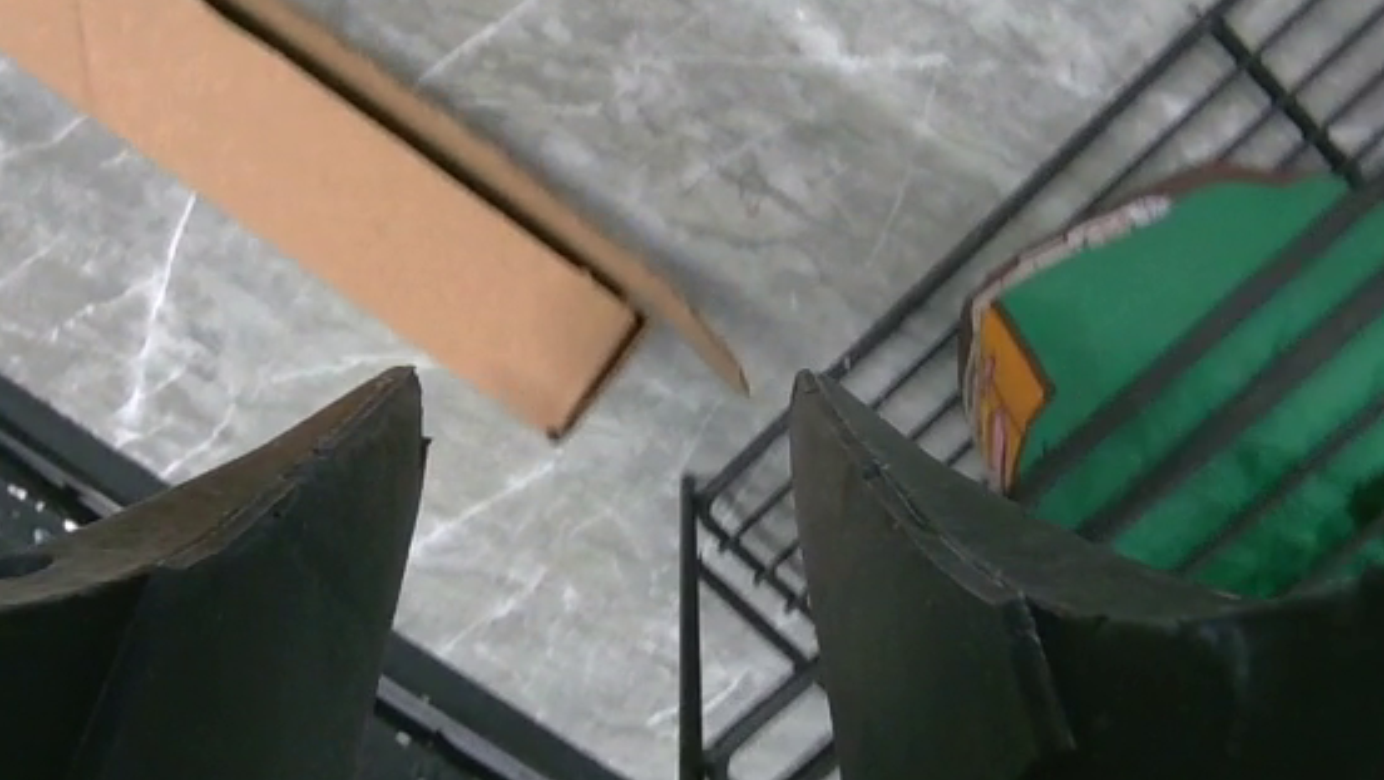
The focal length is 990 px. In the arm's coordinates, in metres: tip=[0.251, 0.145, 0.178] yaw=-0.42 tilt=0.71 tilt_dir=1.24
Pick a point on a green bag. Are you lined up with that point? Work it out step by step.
Green bag: pixel (1096, 302)
Where the gripper would land if it went straight down: (627, 337)
Error right in the image ≈ 0.106 m
Error up in the image ≈ -0.003 m
Image right, in the arm's axes = (cos(yaw), sin(yaw)) = (cos(-0.42), sin(-0.42)) = (0.913, -0.408)
Image up, in the arm's axes = (-sin(yaw), cos(yaw)) = (0.408, 0.913)
Move = error right × image right + error up × image up = 0.106 × (0.913, -0.408) + (-0.003) × (0.408, 0.913) = (0.096, -0.046) m
New position = tip + move = (0.251, 0.145) + (0.096, -0.046) = (0.347, 0.099) m
Distance to move = √(0.096² + (-0.046)²) = 0.106 m
Lined up (within 0.02 m)? 0.106 ≥ 0.02, so no
